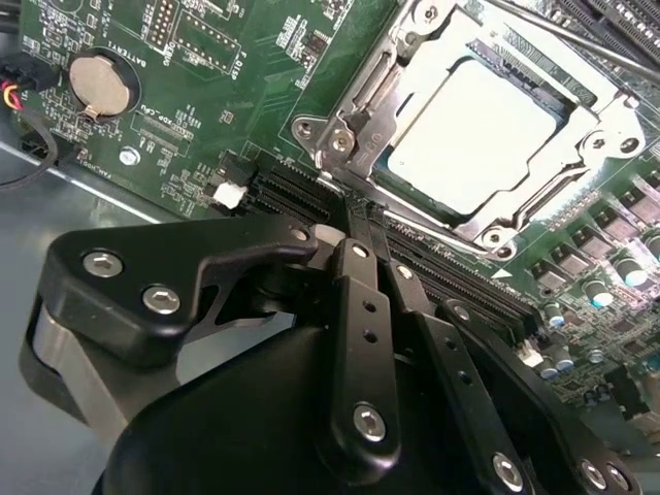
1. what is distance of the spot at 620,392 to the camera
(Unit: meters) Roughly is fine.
About 0.20 m from the camera.
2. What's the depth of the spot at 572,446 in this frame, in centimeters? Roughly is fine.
Roughly 8 cm from the viewpoint.
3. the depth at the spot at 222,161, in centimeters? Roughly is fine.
Looks like 15 cm.
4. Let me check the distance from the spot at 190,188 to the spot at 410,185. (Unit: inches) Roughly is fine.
It comes to 3 in.
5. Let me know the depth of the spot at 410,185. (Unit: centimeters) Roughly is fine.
Somewhere near 15 cm.
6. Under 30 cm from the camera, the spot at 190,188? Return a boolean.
True
